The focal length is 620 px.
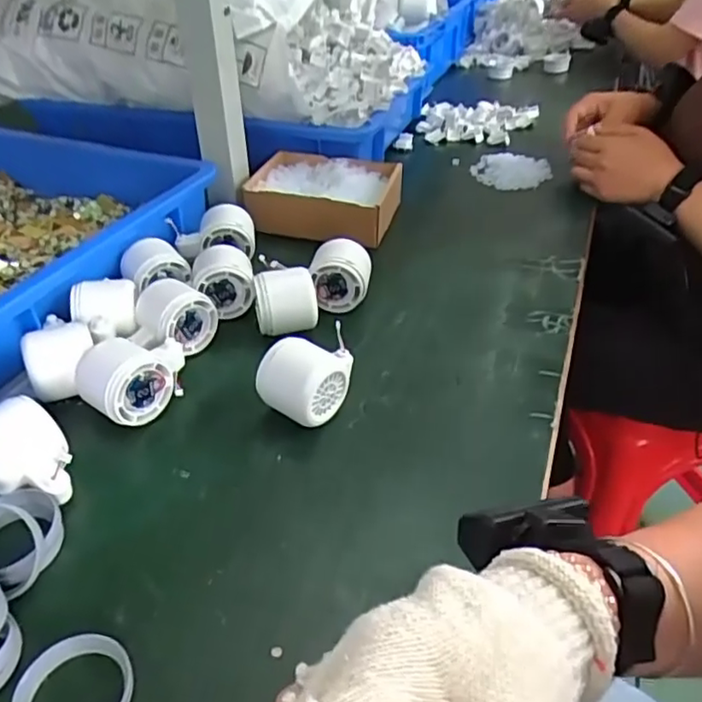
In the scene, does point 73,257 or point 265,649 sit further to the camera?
point 73,257

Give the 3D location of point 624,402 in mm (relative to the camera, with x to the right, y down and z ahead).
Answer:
(384, 72, 870)

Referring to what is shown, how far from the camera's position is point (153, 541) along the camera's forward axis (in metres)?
0.42

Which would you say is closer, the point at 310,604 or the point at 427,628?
the point at 427,628

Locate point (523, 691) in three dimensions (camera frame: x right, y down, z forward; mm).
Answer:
(61, 120, 218)

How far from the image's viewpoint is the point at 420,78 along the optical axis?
3.528ft

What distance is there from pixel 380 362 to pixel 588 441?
0.61 meters

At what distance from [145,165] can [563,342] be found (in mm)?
538

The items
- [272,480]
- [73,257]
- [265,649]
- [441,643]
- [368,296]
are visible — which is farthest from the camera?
[368,296]

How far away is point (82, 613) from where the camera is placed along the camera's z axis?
37.7cm

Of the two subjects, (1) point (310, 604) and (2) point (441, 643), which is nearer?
(2) point (441, 643)

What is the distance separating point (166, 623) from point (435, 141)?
0.93 metres

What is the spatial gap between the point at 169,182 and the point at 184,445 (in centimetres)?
39.9

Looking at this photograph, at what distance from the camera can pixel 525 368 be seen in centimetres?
54.5

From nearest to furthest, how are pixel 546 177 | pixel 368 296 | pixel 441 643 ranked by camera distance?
1. pixel 441 643
2. pixel 368 296
3. pixel 546 177

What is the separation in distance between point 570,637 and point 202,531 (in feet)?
0.84

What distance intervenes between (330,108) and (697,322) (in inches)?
22.60

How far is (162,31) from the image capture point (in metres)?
0.84

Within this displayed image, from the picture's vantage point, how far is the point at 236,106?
716mm

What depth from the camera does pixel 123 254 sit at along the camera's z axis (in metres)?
0.62

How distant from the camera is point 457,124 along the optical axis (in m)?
1.13

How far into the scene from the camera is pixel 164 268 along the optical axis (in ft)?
1.99

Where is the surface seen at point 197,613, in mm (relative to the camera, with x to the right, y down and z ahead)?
(-92, 157, 371)
